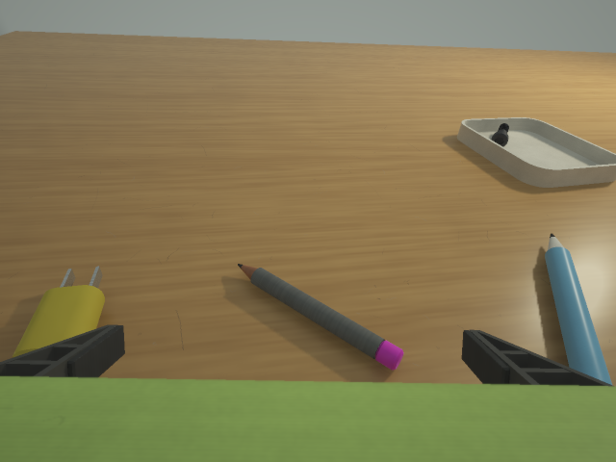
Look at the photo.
How far is the marker at column 574, row 314 to the spot at pixel column 546, row 57? About 96.0 centimeters
Is the bolt at column 501, row 135 out past 50 centimeters from the camera? Nope
Measure the tray at column 540, row 151 to the spot at pixel column 209, row 194, straight line. About 33.0 centimeters
camera distance: the tray at column 540, row 151 less than the marker at column 574, row 314? Nope
What is the depth value of the charger at column 64, row 313? About 15.4 centimeters
Tell which is farther away: the spot at pixel column 546, row 57 or the spot at pixel column 74, row 207. The spot at pixel column 546, row 57
what's the gap in depth from the pen at column 326, row 317 to the spot at pixel column 209, row 194 About 10.1 centimeters
